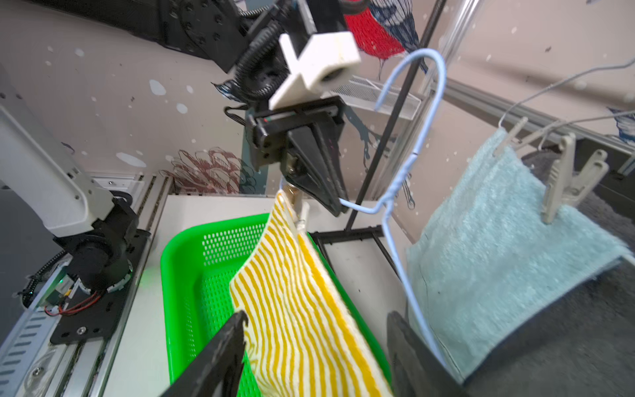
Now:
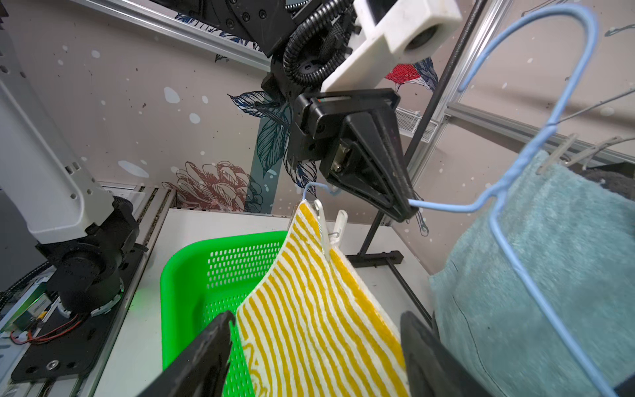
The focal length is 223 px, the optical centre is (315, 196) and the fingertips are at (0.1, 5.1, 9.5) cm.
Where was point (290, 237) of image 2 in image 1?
[270, 222]
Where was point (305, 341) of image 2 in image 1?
[282, 307]
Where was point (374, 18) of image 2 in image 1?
[296, 55]
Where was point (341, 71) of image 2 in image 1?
[279, 95]
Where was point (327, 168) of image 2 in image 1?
[283, 170]
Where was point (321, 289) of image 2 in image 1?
[293, 266]
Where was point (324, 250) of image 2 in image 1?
[294, 235]
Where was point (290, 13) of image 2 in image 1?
[242, 32]
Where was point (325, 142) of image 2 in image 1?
[278, 150]
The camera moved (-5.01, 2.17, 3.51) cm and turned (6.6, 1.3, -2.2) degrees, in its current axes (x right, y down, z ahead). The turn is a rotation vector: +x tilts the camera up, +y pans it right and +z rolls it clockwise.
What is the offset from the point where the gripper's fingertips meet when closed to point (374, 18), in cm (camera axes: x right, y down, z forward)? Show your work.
Same point in image 1: (296, 55)
Lens distortion: small
Corrected for the turn = (296, 55) rotated by (-6.6, -1.3, 2.2) degrees = (297, 88)
Disparity in x = 297 - 374 = -77 px
Pixels from centre = 297 - 315 = -18 px
Depth = (focal length * move right - pixels from centre * move ahead) / disparity = (223 * (-5.01) - (-18) * 3.51) / (-77) = (-1117.23 - (-63.18)) / (-77) = -1054.05 / (-77) = 13.7 cm
Right of the camera ≈ 3.7 cm
Down from the camera ≈ -10.2 cm
From the fingertips = (right, down, depth) - fingertips = (3.7, -10.2, 13.7) - (0.1, 5.1, 9.5) = (3.6, -15.3, 4.2) cm
Between the fingers? no
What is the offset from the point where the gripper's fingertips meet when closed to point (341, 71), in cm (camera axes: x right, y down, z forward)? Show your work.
Same point in image 1: (279, 95)
Lens distortion: small
Corrected for the turn = (279, 95) rotated by (-6.6, -1.3, 2.2) degrees = (279, 123)
Disparity in x = 279 - 341 = -62 px
Pixels from centre = 279 - 315 = -36 px
Depth = (focal length * move right - pixels from centre * move ahead) / disparity = (223 * (-5.01) - (-36) * 3.51) / (-62) = (-1117.23 - (-126.36)) / (-62) = -990.87 / (-62) = 16.0 cm
Right of the camera ≈ 1.9 cm
Down from the camera ≈ -8.4 cm
From the fingertips = (right, down, depth) - fingertips = (1.9, -8.4, 16.0) - (0.1, 5.1, 9.5) = (1.8, -13.5, 6.5) cm
Between the fingers? no
